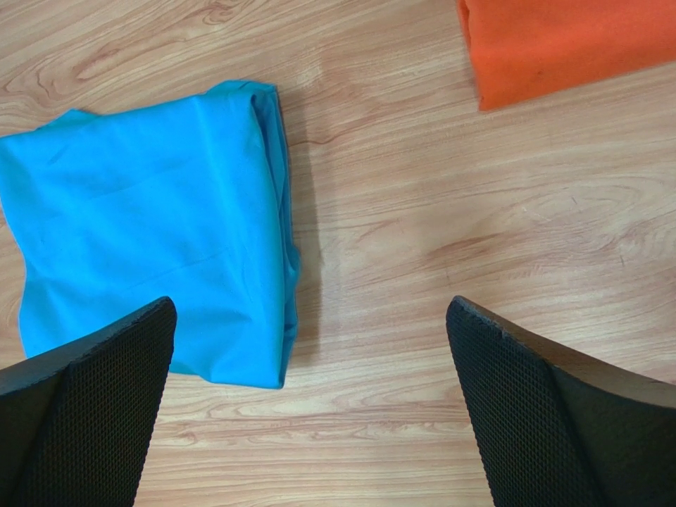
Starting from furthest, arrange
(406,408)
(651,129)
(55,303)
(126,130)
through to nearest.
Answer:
(55,303) → (126,130) → (406,408) → (651,129)

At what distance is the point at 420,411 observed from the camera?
28.8cm

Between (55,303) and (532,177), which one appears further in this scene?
(55,303)

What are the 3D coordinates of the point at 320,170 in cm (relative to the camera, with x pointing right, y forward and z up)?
(-1.2, 30.1, 5.5)

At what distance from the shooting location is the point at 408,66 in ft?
0.921

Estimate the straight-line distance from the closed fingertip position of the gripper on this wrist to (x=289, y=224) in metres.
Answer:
0.151

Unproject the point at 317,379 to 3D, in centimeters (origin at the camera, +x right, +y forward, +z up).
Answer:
(-1.4, 30.8, -8.5)

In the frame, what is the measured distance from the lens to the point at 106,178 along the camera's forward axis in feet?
1.058

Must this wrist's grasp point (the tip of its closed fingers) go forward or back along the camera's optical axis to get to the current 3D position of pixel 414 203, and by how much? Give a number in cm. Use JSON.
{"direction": "forward", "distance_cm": 13.4}

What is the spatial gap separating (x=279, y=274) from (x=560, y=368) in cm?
20.6

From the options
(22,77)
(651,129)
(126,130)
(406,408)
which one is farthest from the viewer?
(22,77)

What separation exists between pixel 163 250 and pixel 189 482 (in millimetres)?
181

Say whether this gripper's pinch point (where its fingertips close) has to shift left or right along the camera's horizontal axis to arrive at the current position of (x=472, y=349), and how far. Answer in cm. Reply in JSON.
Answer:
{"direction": "right", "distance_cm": 4.6}

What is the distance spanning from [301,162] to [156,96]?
131 mm

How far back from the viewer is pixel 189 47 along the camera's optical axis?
326 millimetres

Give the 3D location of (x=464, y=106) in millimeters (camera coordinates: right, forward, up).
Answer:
(75, 272, 87)

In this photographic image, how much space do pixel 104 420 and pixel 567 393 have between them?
0.311 ft

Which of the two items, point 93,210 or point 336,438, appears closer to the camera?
point 336,438

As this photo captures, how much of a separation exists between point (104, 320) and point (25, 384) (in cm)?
27.5

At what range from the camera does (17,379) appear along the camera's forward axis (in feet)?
0.260

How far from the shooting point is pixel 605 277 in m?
0.255

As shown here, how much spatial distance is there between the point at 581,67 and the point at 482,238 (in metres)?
0.101

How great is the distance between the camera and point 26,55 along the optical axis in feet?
1.230

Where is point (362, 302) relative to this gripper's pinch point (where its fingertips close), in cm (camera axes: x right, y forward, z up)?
(2.4, 14.7, -1.5)

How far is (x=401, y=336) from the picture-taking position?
29.0 centimetres

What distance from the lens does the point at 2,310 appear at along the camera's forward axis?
39.8 centimetres

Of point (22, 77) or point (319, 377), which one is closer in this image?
point (319, 377)
